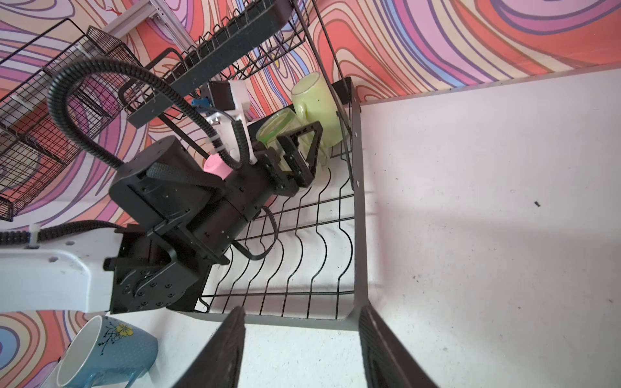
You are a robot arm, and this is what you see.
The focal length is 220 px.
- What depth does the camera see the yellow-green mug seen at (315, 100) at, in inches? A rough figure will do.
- About 14 inches.
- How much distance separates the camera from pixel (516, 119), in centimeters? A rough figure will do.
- I'd say 28 centimeters.
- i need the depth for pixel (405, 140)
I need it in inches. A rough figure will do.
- Close to 14 inches.
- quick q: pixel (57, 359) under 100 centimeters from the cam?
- Yes
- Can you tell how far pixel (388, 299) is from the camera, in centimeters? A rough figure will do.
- 24 centimeters.
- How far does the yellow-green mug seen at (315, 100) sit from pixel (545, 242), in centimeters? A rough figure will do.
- Just about 31 centimeters.
